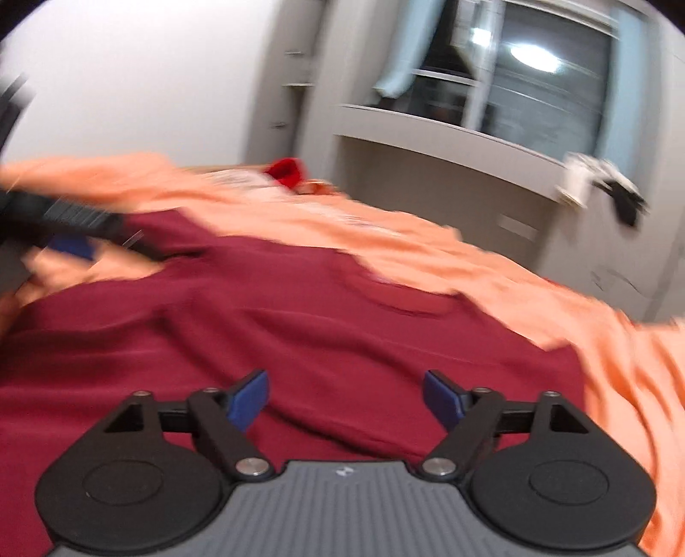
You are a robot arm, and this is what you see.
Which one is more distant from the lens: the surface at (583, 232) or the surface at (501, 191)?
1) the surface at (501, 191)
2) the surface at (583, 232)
1)
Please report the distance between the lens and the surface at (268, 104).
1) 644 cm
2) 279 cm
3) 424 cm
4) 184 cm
4)
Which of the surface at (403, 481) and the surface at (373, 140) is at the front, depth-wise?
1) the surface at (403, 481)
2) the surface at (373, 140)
1)
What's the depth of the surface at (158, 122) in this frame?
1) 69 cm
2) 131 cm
2)
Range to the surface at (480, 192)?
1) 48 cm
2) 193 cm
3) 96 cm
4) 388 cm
2)
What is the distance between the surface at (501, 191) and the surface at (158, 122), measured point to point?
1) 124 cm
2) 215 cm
2)
